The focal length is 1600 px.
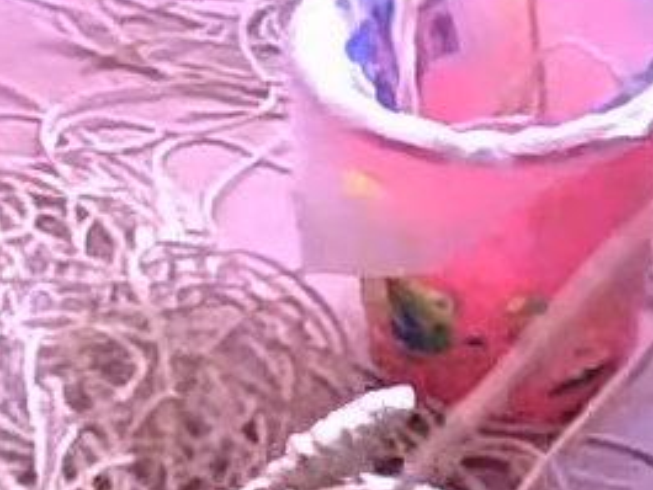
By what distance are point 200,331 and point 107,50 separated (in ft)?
1.274

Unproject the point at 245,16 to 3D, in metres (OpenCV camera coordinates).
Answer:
(-0.069, -0.195, 1.370)

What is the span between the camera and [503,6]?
1.022 meters

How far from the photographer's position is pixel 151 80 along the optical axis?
4.390 feet

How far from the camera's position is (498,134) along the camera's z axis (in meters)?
0.876

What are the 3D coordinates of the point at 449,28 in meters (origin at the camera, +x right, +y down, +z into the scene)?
(0.080, -0.141, 1.032)

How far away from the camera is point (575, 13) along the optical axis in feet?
3.332

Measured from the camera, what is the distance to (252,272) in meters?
1.066

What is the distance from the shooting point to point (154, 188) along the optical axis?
121.2cm

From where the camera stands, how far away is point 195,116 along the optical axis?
1.292 meters

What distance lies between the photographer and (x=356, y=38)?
3.277ft

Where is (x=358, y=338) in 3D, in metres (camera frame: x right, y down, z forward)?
(0.022, 0.062, 1.080)

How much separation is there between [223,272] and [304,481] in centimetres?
73.4

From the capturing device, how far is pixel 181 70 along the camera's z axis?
1.340 meters
